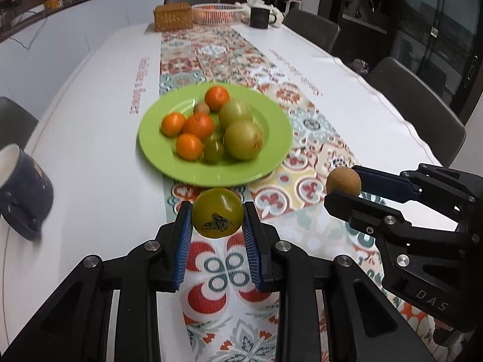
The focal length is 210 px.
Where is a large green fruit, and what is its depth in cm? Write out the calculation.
Position in the image: (242, 138)
Opposite edges: (223, 139), (263, 139)
Size in pixels = 263 - 223 = 40 px
True size: about 4.6 cm
Distance = focal length * true size / size in pixels = 210 * 4.6 / 40 = 24.1 cm
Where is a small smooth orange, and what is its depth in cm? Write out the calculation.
Position in the image: (188, 144)
Opposite edges: (175, 147), (203, 147)
Size in pixels = 203 - 175 = 28 px
True size: about 3.3 cm
Distance = focal length * true size / size in pixels = 210 * 3.3 / 28 = 24.8 cm
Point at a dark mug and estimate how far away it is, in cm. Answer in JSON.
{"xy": [259, 18], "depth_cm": 72.9}
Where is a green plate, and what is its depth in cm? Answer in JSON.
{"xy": [158, 148], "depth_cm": 26.0}
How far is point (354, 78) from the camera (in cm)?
48.8
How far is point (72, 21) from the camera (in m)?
1.07
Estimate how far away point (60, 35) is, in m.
0.94
